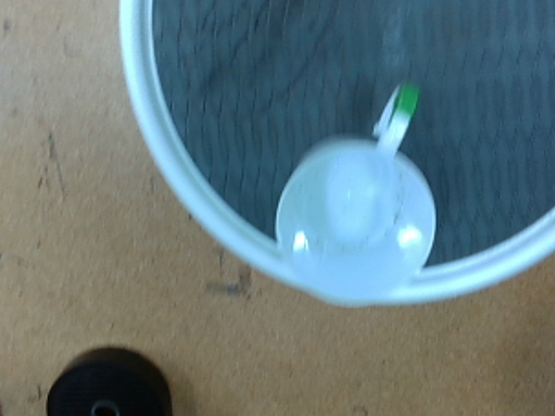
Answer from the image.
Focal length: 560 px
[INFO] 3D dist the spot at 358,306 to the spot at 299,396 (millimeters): 116
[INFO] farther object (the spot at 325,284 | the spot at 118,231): spot at 118,231
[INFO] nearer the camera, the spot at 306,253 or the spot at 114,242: spot at 306,253
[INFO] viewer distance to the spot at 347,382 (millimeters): 568
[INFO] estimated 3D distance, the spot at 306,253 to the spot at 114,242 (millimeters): 312
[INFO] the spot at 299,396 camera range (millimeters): 576
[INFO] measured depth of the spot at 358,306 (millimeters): 545
